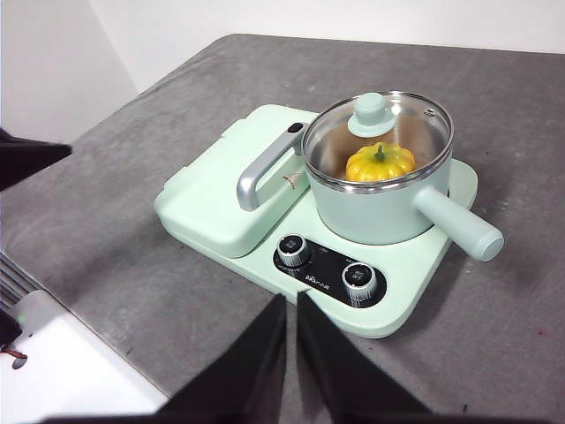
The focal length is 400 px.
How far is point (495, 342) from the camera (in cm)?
38.8
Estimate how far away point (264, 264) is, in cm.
44.8
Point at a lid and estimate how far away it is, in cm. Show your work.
Pixel: (407, 119)
Endpoints: (303, 152), (452, 129)
Apparent size = √((452 − 303)² + (152 − 129)²) = 151 px
Actual size ≈ 15.3 cm
Depth = focal length × actual size / apparent size = 400 × 15.3 / 151 = 40.5 cm
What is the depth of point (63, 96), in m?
1.38
